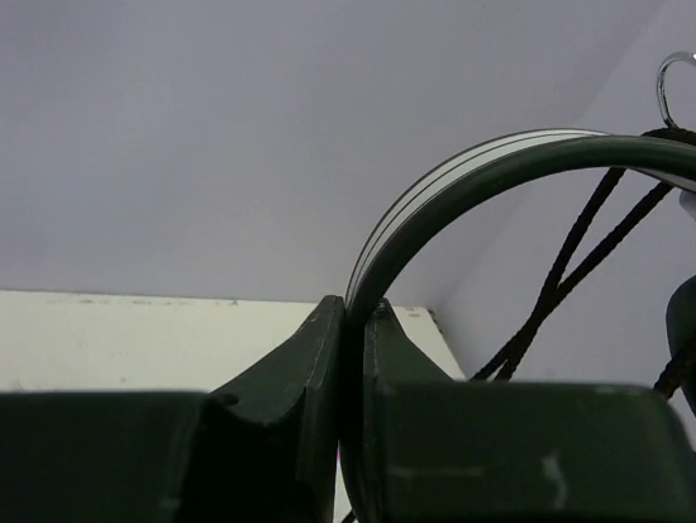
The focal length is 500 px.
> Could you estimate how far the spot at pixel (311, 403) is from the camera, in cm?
Approx. 7.7 cm
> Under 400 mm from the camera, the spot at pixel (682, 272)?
No
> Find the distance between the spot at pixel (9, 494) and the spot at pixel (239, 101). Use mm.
Approx. 667 mm
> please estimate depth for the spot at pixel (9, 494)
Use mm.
Approx. 33 mm
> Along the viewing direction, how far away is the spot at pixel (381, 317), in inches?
Approx. 4.8 in
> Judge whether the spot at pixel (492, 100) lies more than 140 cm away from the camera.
No
